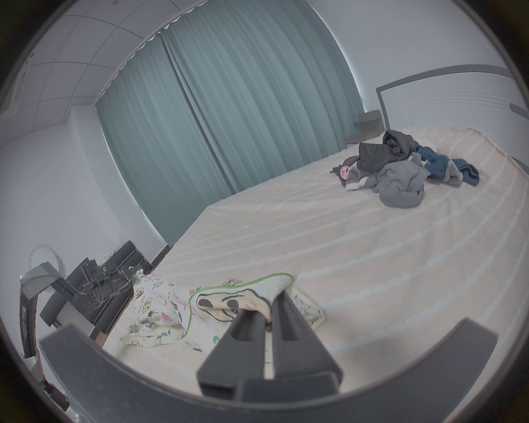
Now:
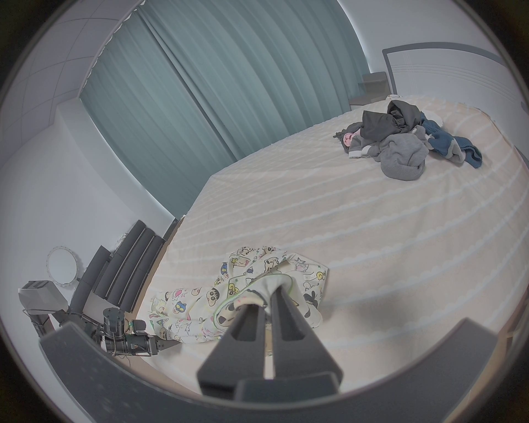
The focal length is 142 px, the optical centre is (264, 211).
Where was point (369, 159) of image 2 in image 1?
[366, 191]
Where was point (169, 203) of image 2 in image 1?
[163, 228]
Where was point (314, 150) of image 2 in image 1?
[311, 185]
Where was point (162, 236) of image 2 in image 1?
[150, 262]
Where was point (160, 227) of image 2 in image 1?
[150, 252]
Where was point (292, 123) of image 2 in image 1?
[291, 161]
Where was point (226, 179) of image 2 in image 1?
[222, 210]
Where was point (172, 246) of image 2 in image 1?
[157, 271]
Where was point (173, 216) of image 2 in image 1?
[166, 243]
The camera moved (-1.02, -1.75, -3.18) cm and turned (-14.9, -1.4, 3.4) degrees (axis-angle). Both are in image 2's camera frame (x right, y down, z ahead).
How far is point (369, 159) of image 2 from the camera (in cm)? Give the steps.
In image 1: (366, 191)
Lens distortion: too large to triangulate
Depth ≈ 43.7 cm
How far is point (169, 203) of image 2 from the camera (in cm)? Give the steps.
In image 1: (163, 228)
Lens distortion: too large to triangulate
Depth ≈ 211.2 cm
